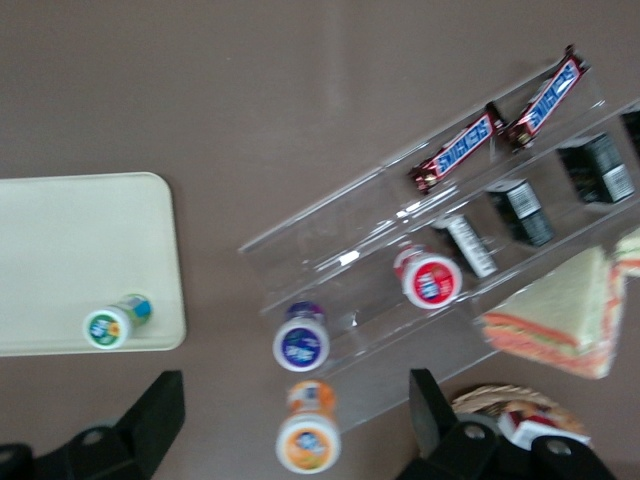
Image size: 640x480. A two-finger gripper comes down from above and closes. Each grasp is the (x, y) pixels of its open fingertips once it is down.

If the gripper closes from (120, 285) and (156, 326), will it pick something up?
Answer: No

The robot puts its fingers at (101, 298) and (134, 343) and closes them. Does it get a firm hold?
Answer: Yes

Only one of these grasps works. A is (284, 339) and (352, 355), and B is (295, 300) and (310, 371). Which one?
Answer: B

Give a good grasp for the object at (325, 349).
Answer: [[268, 330], [337, 342]]

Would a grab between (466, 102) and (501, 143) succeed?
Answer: No

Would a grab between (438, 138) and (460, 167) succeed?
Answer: Yes

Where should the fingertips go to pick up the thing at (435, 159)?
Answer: [[440, 136], [464, 165]]

